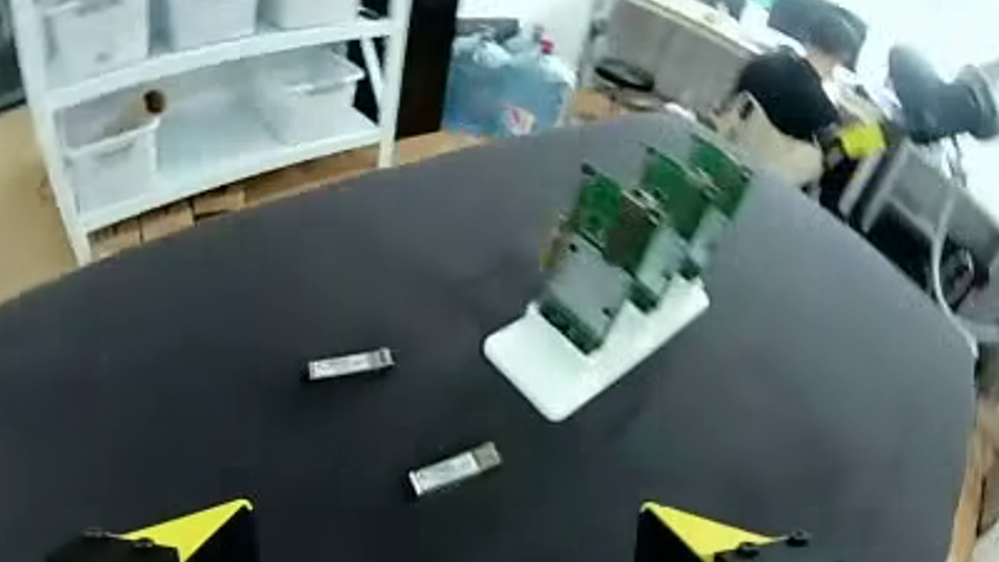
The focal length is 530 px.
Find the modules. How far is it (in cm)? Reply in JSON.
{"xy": [460, 468], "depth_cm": 30.4}
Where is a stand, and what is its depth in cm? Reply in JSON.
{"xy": [590, 368], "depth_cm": 38.0}
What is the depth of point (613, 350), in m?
0.396
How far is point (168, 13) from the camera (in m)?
1.076
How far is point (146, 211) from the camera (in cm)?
149.0
